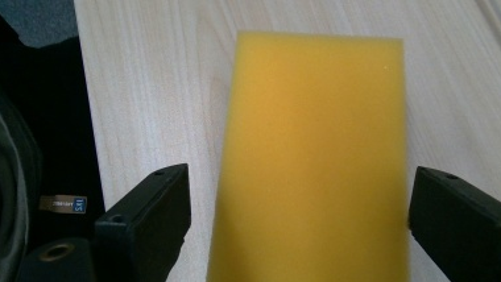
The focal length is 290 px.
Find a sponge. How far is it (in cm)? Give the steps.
Location: (311, 164)
Edge pixels: (220, 173), (405, 173)
Size in the image = 405 - 220 = 185 px
Actual size: about 6.5 cm
Depth = focal length * actual size / size in the image = 290 * 6.5 / 185 = 10.2 cm
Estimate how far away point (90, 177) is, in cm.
23.3
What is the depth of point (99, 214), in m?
0.229
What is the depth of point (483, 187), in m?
0.136
